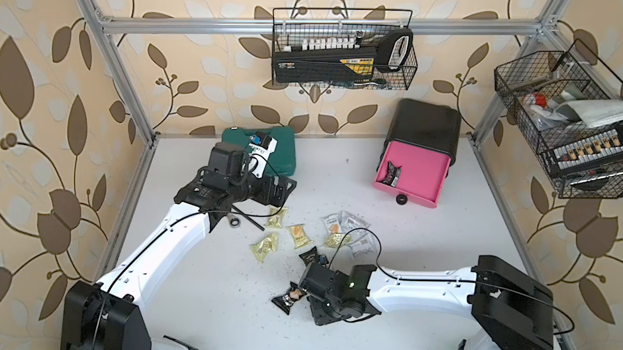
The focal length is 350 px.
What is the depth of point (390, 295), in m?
0.562
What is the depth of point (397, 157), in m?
0.986
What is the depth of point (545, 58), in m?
0.936
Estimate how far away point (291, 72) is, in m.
0.865
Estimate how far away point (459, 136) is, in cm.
101.8
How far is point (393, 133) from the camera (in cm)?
100.9
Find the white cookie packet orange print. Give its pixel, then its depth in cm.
(332, 222), 99.3 cm
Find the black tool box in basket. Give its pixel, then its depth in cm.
(314, 60), 83.4 cm
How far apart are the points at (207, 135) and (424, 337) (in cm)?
92.6
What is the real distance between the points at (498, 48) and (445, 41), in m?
0.162
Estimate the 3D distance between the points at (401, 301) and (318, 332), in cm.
34.3
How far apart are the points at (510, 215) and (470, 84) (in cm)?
42.9
